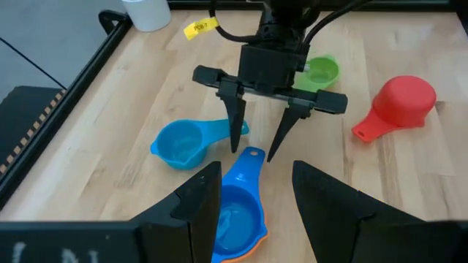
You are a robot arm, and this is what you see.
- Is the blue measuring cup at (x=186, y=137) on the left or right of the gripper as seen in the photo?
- Left.
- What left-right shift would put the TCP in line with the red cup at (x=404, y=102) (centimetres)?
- Right 22.9 cm.
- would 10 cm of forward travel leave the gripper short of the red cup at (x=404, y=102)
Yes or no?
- Yes.
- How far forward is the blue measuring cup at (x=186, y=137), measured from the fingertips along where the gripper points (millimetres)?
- About 252 mm.
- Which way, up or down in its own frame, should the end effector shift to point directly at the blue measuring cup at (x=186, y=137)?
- Down.
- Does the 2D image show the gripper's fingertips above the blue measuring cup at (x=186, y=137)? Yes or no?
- No.
